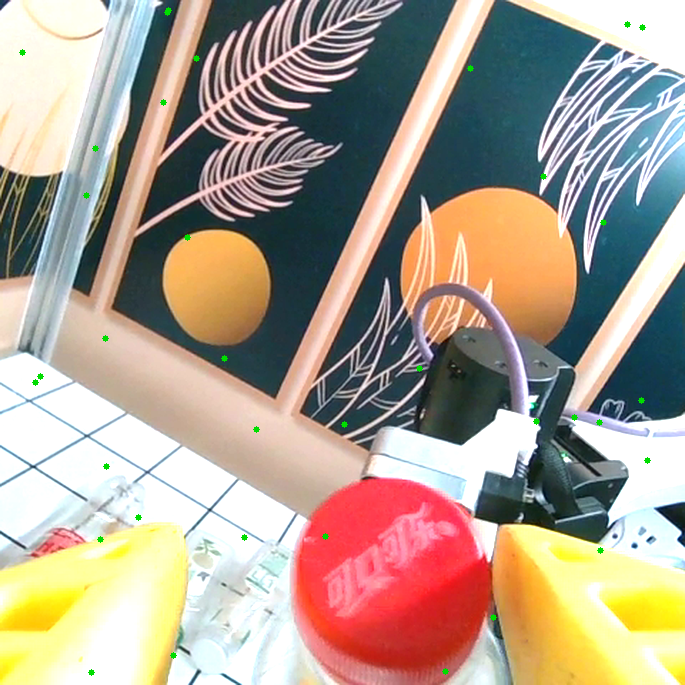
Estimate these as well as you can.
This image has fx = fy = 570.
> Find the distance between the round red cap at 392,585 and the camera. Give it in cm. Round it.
8 cm
